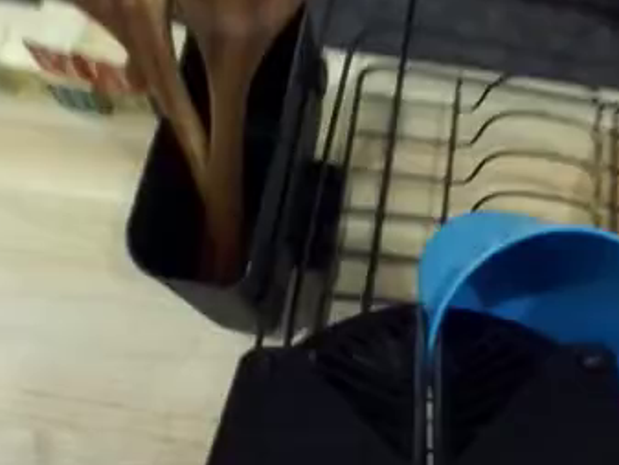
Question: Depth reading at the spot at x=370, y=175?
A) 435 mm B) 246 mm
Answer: A

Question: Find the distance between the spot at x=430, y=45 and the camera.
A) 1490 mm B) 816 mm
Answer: A

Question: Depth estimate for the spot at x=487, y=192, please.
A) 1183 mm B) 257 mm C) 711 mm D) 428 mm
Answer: D

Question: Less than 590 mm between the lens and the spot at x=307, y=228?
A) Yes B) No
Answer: A

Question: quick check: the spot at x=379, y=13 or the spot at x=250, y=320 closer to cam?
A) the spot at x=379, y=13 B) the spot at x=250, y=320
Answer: B

